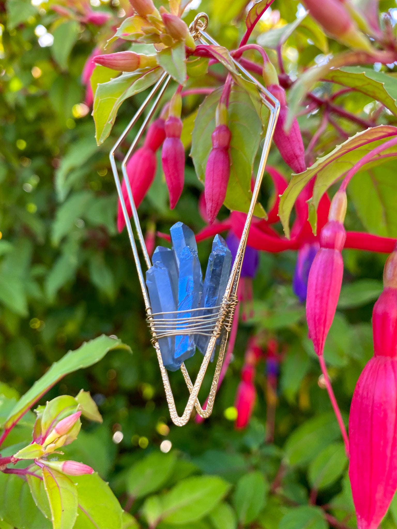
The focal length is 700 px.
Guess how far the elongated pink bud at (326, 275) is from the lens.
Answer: 5.1in
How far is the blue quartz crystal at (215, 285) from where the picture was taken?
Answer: 5.8in
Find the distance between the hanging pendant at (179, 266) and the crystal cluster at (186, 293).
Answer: 0.2in
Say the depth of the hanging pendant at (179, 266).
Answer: 5.8in
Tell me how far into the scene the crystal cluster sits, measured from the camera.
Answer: 5.8in
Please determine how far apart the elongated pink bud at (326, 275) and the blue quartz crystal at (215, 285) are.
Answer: 1.1in
